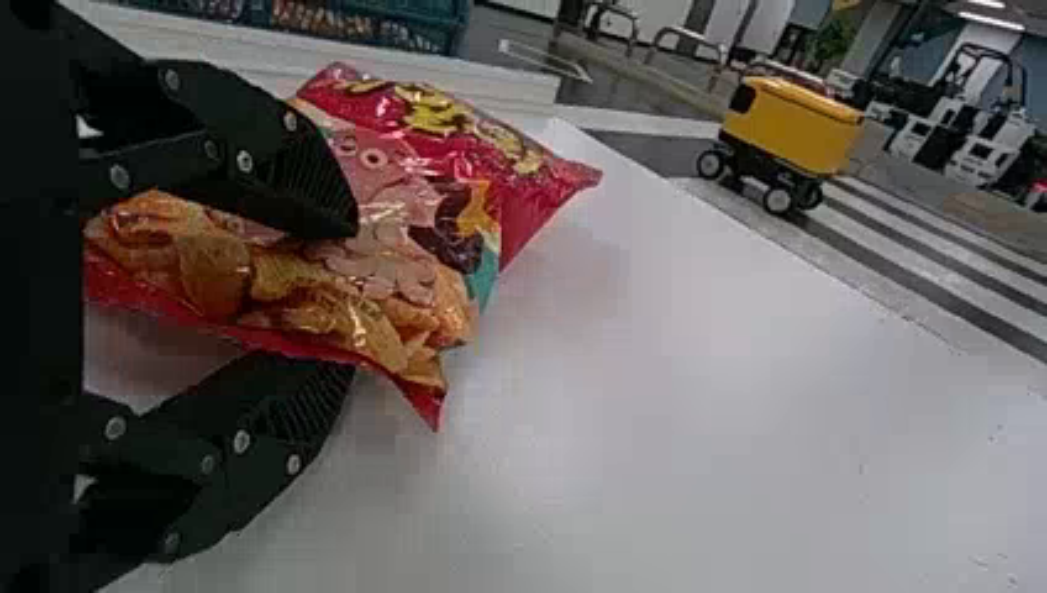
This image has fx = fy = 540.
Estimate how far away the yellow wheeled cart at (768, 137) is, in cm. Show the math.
Physical span ≈ 75.1 cm
Endpoints: (726, 116), (834, 171)
Span in pixels = √((834 - 726)² + (171 - 116)²) = 121 px
Depth = focal length · physical span / span in pixels = 540 · 75.1 / 121 = 335.2 cm
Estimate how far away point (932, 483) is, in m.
0.244
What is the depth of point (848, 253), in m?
3.168
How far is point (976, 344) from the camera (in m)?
2.532
